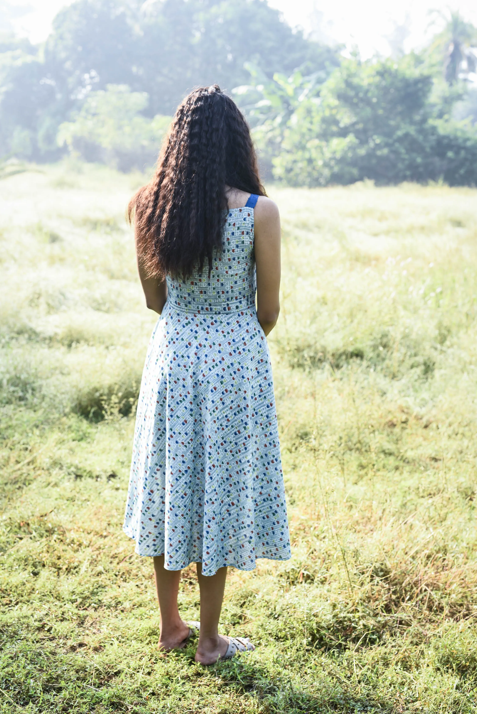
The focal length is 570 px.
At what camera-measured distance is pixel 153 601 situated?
2.39 meters

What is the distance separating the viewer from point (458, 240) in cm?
896

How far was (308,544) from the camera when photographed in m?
2.63

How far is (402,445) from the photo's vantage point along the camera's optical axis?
3.66 m

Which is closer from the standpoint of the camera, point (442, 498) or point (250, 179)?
point (250, 179)

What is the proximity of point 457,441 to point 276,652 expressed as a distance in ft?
6.68

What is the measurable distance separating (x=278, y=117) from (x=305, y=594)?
83.4 feet

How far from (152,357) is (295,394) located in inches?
92.8

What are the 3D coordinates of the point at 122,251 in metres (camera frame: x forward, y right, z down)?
(8.24, -1.66, -1.52)

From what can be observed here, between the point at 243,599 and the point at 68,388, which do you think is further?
the point at 68,388

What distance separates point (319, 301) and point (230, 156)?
4032 millimetres

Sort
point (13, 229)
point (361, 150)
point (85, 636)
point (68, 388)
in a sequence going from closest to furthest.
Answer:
point (85, 636) → point (68, 388) → point (13, 229) → point (361, 150)

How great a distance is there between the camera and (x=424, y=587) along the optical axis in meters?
2.36

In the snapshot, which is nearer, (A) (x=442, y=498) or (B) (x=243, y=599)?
(B) (x=243, y=599)

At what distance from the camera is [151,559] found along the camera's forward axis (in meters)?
2.62

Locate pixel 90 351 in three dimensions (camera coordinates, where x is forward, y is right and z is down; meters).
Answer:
(4.70, -1.22, -0.05)

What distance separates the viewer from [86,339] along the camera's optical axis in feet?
16.9

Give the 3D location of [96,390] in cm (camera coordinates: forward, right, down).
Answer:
(414, -103, 25)

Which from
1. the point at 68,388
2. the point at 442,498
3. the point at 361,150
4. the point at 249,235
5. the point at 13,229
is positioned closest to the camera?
the point at 249,235

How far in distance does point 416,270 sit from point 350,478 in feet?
15.0

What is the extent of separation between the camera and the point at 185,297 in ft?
6.03

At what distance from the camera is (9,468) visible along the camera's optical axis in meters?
3.18

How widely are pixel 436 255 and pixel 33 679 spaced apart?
23.6 ft
